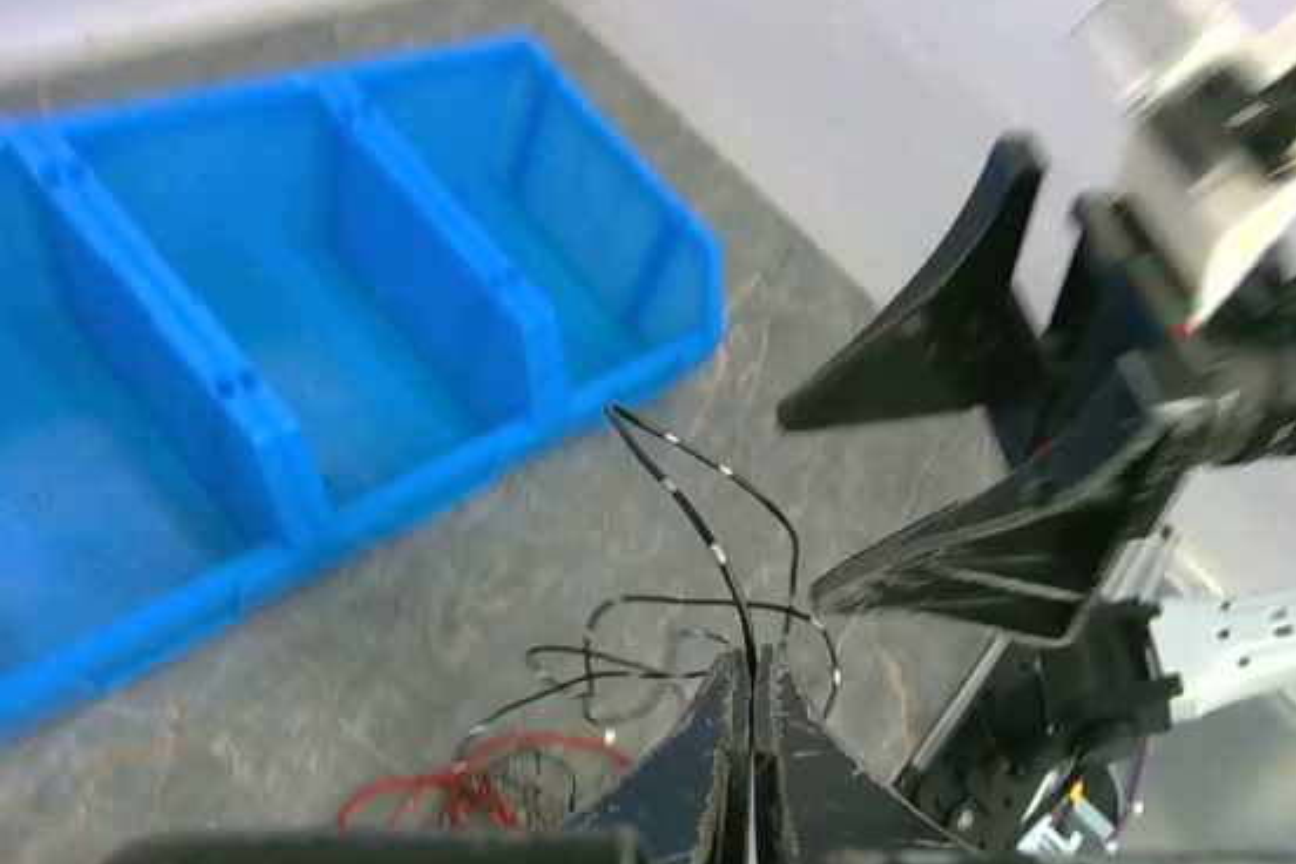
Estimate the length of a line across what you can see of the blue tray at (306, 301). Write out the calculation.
Actual size ≈ 24.6 cm
Opposite edges: (149, 105), (382, 536)
Size in the image = sqrt((382 - 149)^2 + (536 - 105)^2) = 490 px
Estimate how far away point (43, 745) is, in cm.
41.5
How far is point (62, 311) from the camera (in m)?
0.496
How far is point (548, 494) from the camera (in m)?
0.585
